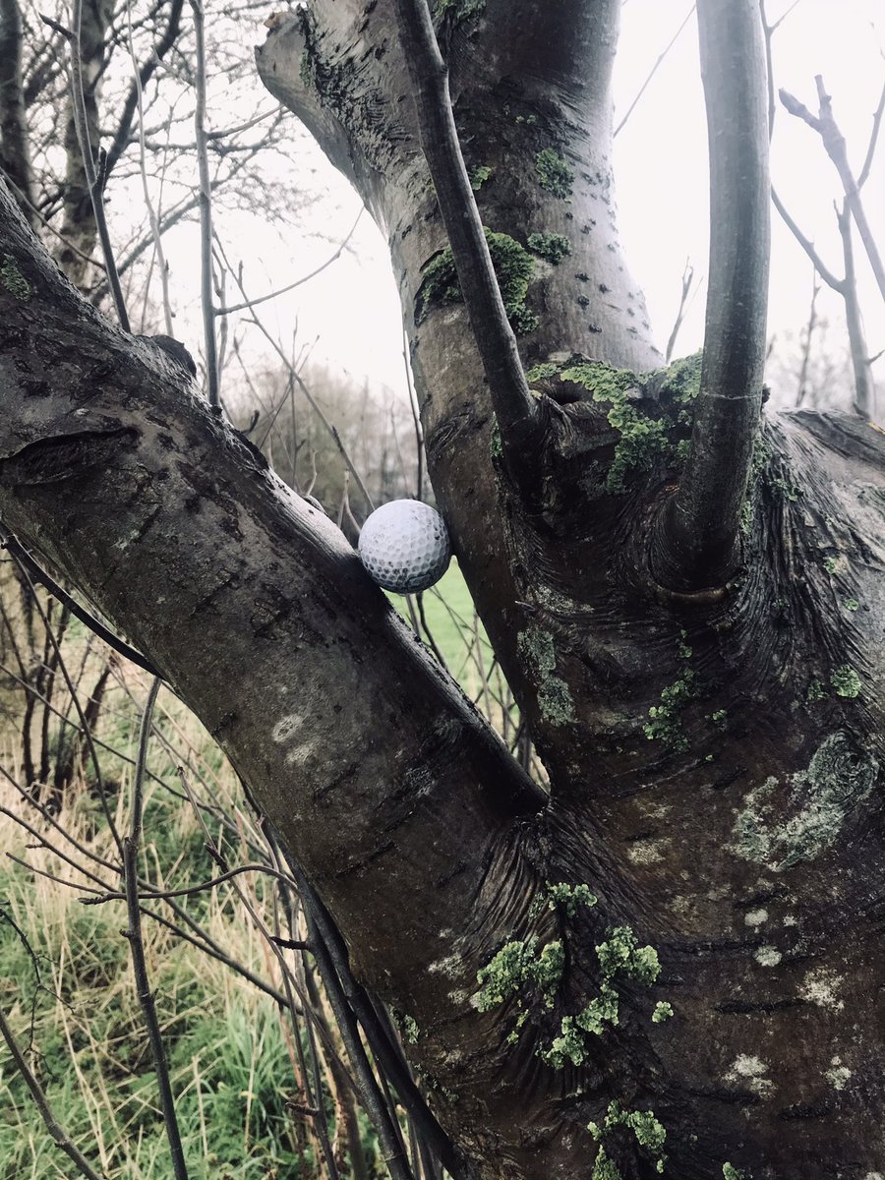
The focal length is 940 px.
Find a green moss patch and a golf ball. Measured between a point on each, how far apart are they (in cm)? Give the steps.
Green moss patch: at (505, 273), depth ≈ 44.2 cm
Golf ball: at (405, 547), depth ≈ 44.8 cm
Gap in the image plane ≈ 13.6 cm
Depth gap = 44.8 - 44.2 = 0.6 cm
Distance = √(gap in the image plane² + depth gap²) = √(13.6² + 0.6²) = 13.6 cm
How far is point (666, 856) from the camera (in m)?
0.363
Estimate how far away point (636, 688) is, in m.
0.369
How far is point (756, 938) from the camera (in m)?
0.347
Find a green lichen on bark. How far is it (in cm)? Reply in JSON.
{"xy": [607, 999], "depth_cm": 35.5}
